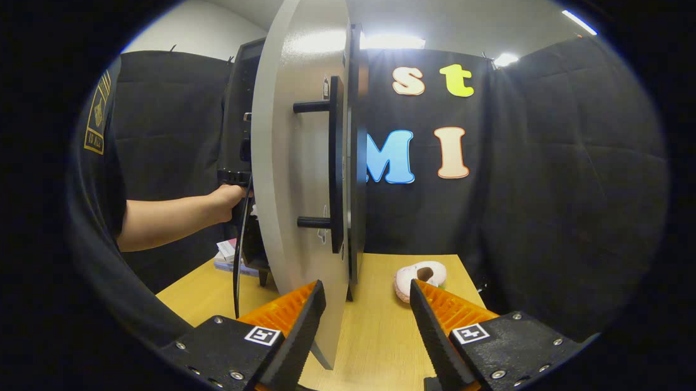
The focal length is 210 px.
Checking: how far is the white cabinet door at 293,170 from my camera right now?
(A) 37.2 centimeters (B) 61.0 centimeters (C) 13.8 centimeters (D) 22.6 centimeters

C

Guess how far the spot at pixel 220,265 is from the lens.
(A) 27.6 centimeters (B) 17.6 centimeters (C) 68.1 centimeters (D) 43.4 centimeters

C

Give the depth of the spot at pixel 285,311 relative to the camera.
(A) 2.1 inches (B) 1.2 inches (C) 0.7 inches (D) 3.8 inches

D

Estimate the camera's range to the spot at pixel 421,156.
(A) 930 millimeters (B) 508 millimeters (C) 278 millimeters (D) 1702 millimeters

A

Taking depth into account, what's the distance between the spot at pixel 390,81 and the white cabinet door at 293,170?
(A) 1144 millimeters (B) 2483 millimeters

A

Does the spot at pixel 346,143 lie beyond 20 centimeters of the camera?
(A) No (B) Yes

B

